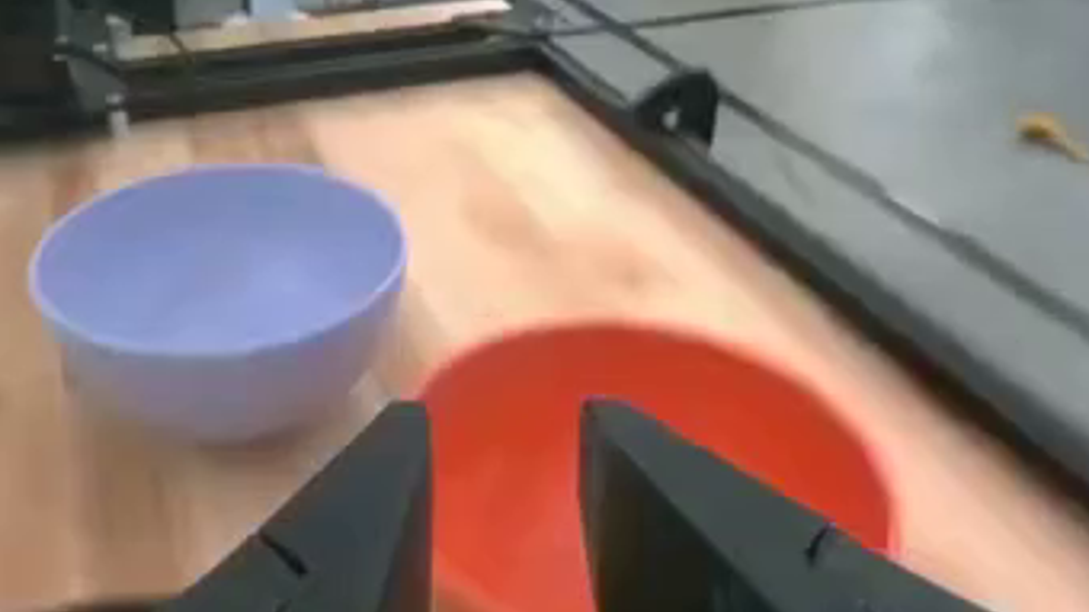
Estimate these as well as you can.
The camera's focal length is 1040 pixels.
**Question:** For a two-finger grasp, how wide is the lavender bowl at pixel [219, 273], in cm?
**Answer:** 13.8 cm

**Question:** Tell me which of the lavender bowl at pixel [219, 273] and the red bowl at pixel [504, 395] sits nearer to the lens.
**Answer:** the red bowl

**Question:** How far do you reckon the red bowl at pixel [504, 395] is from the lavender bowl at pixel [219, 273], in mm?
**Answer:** 172 mm

